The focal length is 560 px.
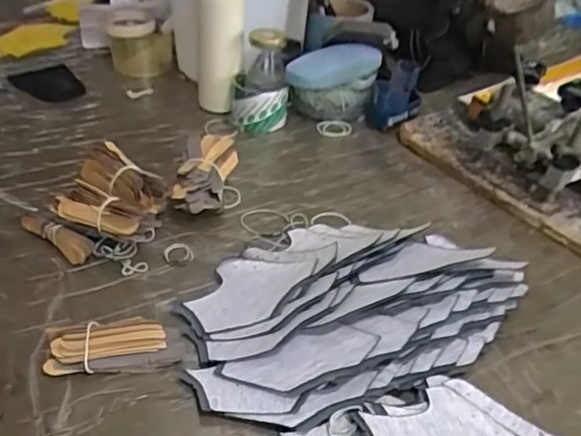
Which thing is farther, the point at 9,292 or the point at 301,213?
the point at 301,213

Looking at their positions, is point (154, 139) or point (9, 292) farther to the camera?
point (154, 139)

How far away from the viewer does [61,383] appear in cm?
45.0

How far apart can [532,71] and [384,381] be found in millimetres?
480

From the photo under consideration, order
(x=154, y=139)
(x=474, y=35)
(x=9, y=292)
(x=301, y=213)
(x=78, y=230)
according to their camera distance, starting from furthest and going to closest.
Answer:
1. (x=474, y=35)
2. (x=154, y=139)
3. (x=301, y=213)
4. (x=78, y=230)
5. (x=9, y=292)

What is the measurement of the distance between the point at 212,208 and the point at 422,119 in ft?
1.198

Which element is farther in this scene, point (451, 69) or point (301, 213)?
point (451, 69)

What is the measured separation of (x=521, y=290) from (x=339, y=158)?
12.29 inches

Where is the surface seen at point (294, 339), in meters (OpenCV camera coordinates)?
(0.002, 0.109, 0.492)

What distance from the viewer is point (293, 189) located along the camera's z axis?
29.09 inches

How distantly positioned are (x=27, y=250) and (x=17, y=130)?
280mm

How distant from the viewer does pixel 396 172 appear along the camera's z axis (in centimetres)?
78.3

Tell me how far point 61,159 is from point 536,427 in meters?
0.622

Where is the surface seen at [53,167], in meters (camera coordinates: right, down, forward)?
(-0.311, -0.064, 0.722)

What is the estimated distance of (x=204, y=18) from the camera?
896 millimetres

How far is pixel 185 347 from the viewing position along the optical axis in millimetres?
495

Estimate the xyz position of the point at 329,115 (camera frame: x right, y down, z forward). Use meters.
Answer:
(0.052, -0.147, 0.890)

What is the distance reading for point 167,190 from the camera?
64.4 cm

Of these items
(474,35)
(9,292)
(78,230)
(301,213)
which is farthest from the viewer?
(474,35)

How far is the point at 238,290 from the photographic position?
1.817 ft

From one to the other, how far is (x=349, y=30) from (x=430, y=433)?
24.63 inches

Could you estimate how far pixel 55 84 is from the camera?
917 millimetres

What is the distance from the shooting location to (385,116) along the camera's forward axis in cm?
85.5
